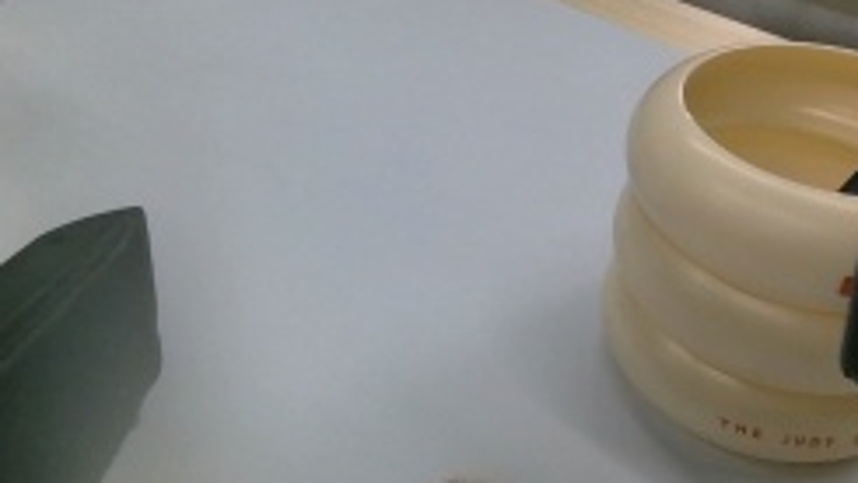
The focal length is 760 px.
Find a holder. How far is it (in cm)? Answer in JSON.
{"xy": [817, 243], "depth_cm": 18.1}
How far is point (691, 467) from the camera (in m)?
0.235
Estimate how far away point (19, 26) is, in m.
0.486
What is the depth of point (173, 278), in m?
0.303
